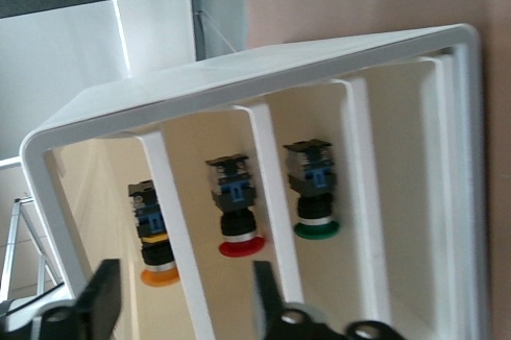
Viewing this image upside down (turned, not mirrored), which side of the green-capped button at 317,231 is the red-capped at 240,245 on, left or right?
right
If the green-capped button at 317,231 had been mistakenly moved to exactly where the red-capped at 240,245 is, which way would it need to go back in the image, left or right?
right
